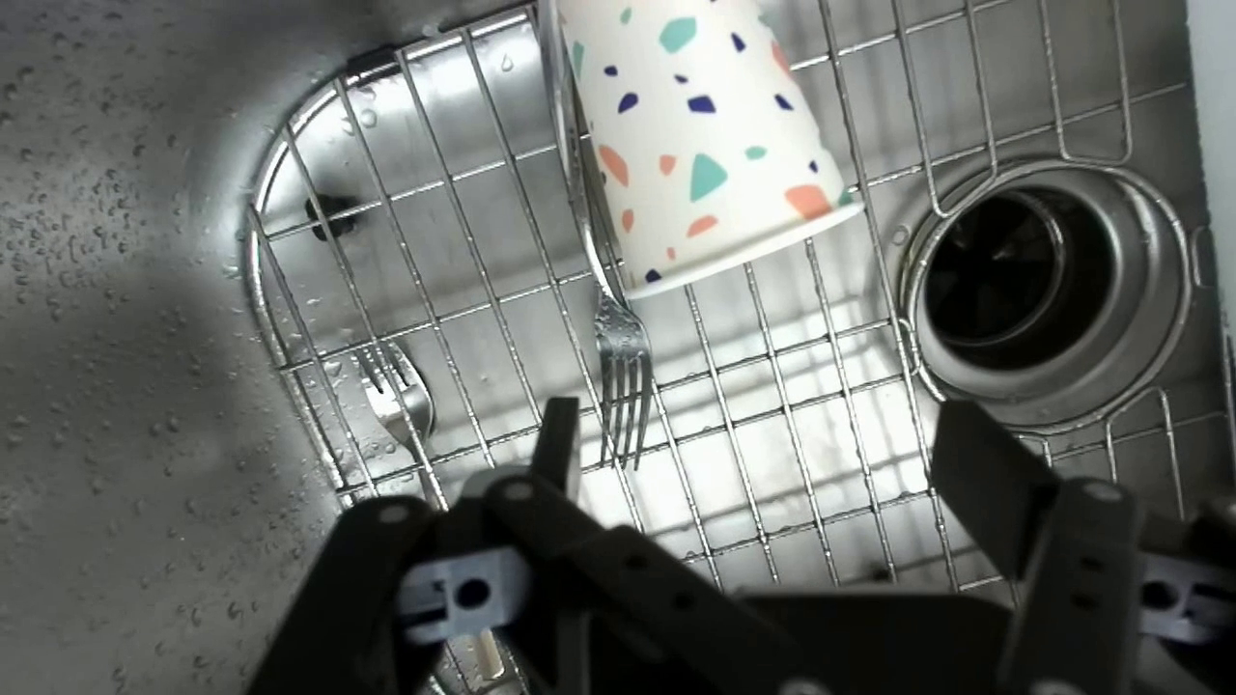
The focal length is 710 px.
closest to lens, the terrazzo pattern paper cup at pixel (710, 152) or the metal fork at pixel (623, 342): The terrazzo pattern paper cup.
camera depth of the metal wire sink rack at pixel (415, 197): 30.4 cm.
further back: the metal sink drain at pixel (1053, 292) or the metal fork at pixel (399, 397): The metal sink drain.
